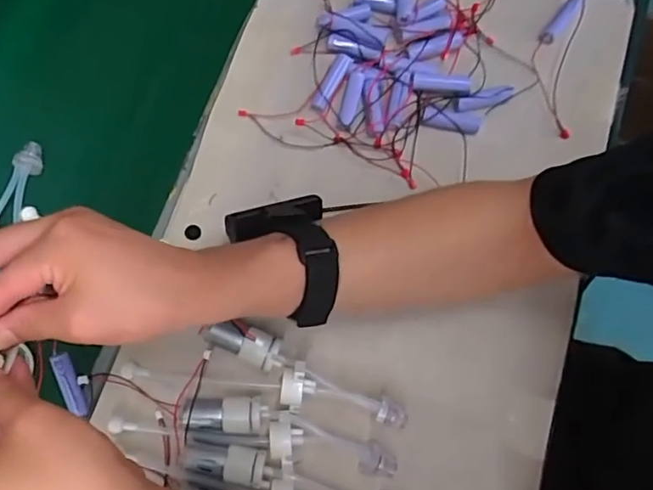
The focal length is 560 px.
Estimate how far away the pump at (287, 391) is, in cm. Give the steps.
Endpoints: (125, 364), (406, 414)
Real span ≈ 21.0 cm
Span in the image = sqrt((406 - 125)^2 + (414 - 364)^2) = 285 px
Depth = focal length * real span / span in the image = 560 * 21.0 / 285 = 41.3 cm
